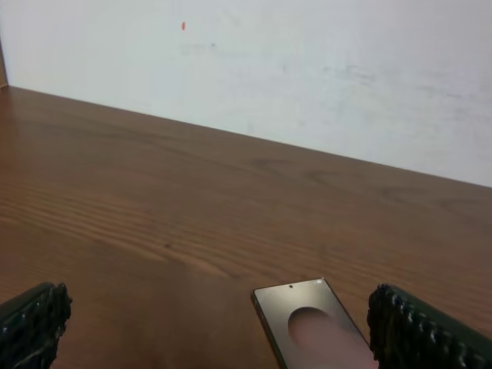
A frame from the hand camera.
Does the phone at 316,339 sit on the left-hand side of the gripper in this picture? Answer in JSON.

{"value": false}

